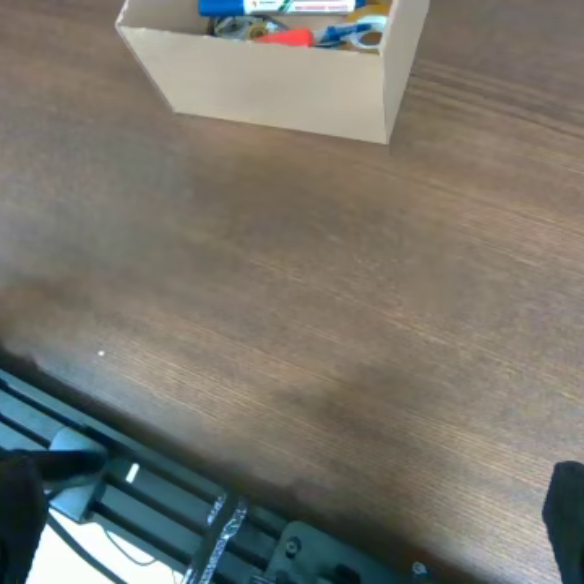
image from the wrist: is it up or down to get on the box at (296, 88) up
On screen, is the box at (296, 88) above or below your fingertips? above
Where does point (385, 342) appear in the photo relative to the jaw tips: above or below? above
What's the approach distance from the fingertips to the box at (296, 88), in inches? 12.5 inches
